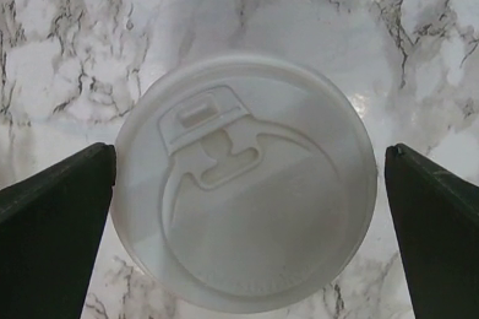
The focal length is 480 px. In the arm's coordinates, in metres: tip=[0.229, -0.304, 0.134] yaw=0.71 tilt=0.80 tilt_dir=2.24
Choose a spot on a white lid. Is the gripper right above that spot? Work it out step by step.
White lid: pixel (245, 193)
Going straight down, the gripper lands at: (248, 154)
Offset right in the picture ≈ 0.000 m
Offset up in the picture ≈ -0.013 m
Picture right, in the arm's axes = (cos(yaw), sin(yaw)) = (cos(0.71), sin(0.71)) = (0.758, 0.652)
Picture up, in the arm's axes = (-sin(yaw), cos(yaw)) = (-0.652, 0.758)
Move = offset right · picture right + offset up · picture up = 0.000 · (0.758, 0.652) + (-0.013) · (-0.652, 0.758) = (0.008, -0.010) m
Goal = tip + move = (0.229, -0.304) + (0.008, -0.010) = (0.237, -0.314) m
Distance to move = √(0.008² + (-0.010)²) = 0.013 m
Lined up (within 0.02 m)? 0.013 < 0.02, so yes
